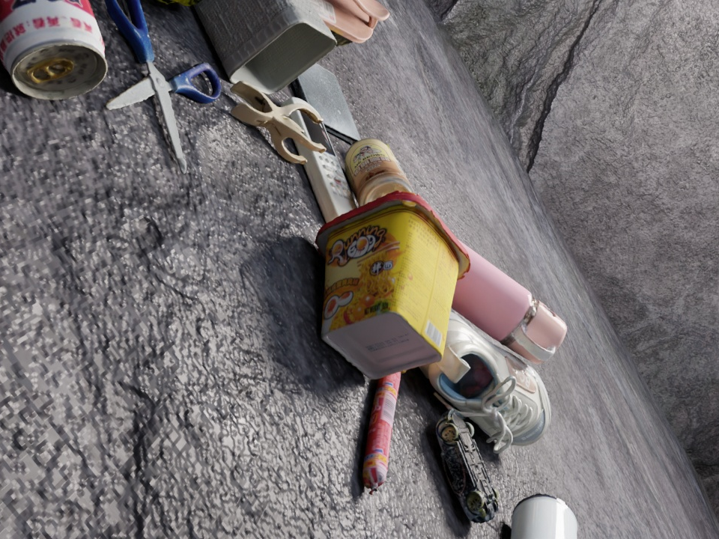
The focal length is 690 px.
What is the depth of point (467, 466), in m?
0.62
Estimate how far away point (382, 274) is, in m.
0.53
